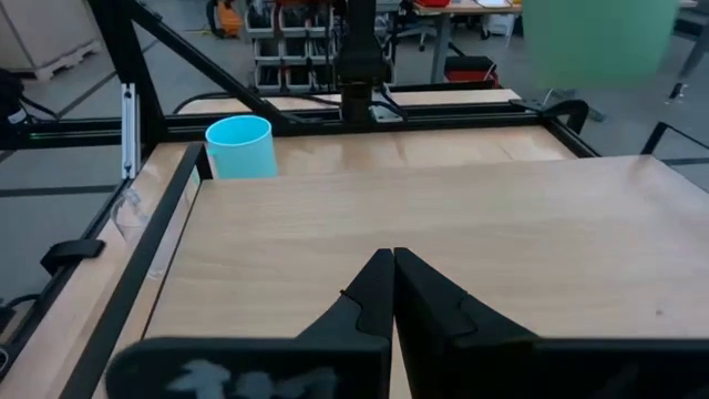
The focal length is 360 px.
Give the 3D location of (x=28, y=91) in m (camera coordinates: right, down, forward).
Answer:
(-2.738, -0.915, 2.968)

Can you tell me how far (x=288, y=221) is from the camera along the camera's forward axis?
255mm

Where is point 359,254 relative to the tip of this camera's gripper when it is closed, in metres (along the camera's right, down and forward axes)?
(-0.008, 0.016, 0.121)

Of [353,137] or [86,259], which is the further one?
[353,137]

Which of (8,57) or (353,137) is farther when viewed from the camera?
(8,57)

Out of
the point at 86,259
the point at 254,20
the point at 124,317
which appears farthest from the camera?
the point at 254,20

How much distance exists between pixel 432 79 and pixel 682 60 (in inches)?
111.46

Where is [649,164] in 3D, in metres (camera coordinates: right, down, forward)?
(0.261, -0.032, 0.314)

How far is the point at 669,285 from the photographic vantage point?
211 mm

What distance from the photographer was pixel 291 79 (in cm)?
219.1

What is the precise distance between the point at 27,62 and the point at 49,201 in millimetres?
2036

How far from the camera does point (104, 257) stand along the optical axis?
42.1 centimetres

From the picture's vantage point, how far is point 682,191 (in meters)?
0.283

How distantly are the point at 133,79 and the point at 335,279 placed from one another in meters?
0.543

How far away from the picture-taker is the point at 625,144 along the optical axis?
89.65 inches

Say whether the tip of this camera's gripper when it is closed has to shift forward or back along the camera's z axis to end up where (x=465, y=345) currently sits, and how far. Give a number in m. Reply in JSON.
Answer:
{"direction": "back", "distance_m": 0.055}

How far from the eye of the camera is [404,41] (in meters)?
3.872

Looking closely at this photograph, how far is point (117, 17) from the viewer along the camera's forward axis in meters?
0.508

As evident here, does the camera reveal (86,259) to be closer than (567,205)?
No

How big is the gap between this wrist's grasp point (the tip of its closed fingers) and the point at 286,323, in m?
0.106

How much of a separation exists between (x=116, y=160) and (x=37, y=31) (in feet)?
6.223

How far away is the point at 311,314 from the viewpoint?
196mm

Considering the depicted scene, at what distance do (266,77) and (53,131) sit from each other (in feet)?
5.517

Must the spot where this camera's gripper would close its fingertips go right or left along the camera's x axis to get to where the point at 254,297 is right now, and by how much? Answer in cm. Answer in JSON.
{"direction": "left", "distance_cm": 6.8}

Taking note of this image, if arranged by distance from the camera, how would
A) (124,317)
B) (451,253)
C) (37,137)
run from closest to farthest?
(124,317), (451,253), (37,137)

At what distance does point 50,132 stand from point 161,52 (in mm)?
3670

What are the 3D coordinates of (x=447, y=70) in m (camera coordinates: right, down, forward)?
(0.657, -0.938, 2.568)
